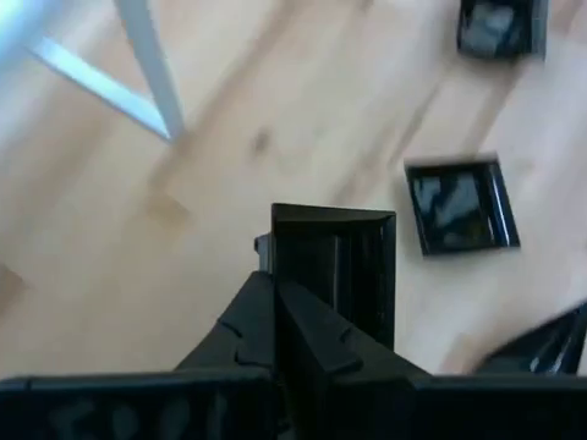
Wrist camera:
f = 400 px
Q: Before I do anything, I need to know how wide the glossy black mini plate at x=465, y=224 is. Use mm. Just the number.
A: 61
